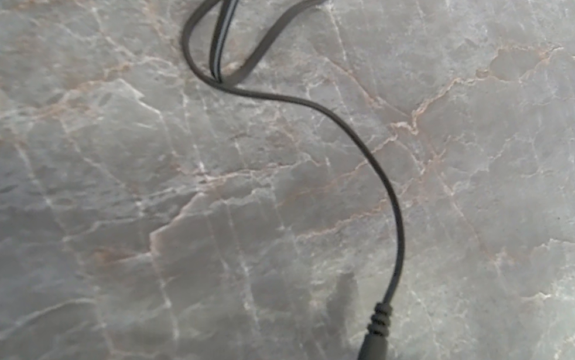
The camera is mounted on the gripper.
Camera-to-point (465, 356) range?
Answer:
Looks like 5.7 inches.
Of the two, point (249, 182) and point (511, 76), which one is farther back?
Answer:
My answer is point (511, 76).
Tell me the distance from the viewpoint to point (482, 233).
Answer:
6.5 inches from the camera.
Which is nearest the camera out of point (450, 80) and point (389, 157)?
Answer:
The nearer one is point (389, 157).
Point (442, 203) is how far from the camera?
Answer:
I'd say 6.1 inches.
